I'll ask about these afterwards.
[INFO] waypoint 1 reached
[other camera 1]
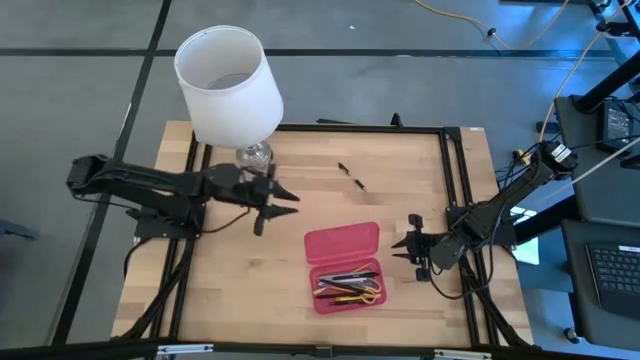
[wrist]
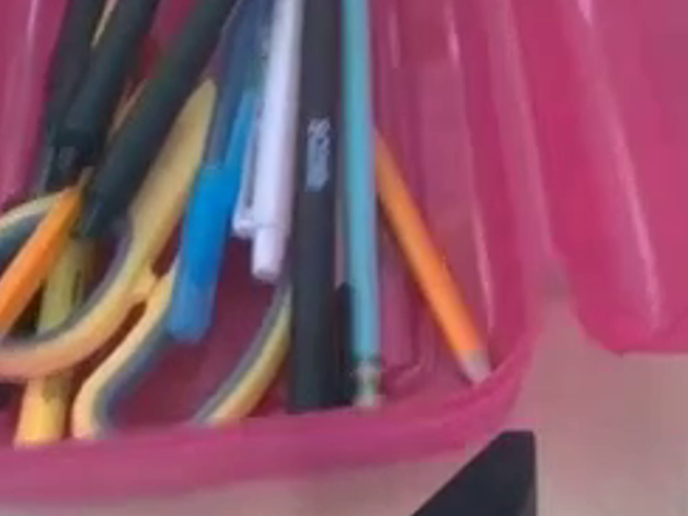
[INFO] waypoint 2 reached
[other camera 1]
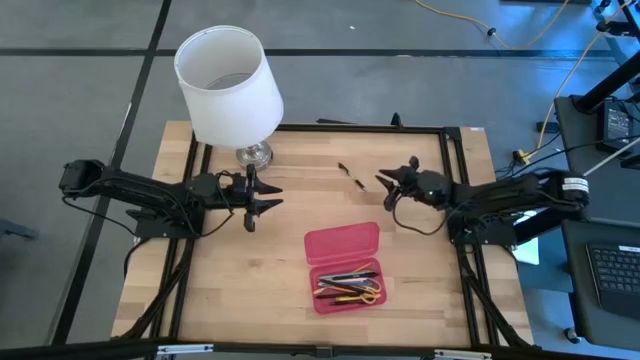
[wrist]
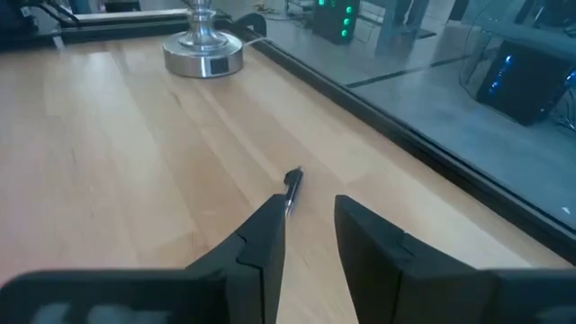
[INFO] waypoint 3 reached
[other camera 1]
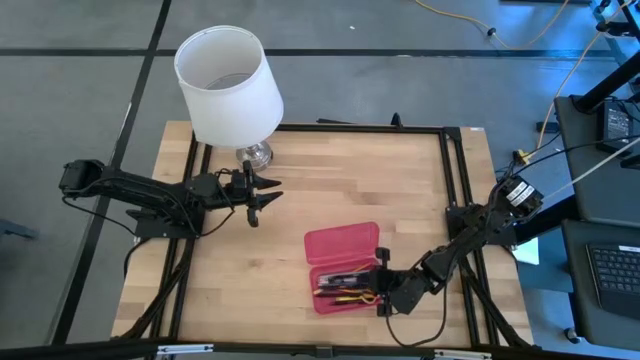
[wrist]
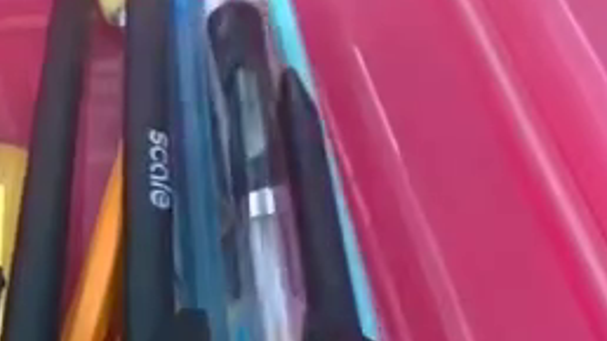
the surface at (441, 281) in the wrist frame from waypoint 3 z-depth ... 17.7cm.
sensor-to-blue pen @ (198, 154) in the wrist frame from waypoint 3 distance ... 14.5cm.
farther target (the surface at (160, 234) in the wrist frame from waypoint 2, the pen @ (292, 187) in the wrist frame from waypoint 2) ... The pen @ (292, 187) in the wrist frame from waypoint 2.
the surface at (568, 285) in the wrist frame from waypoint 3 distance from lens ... 14.8cm.
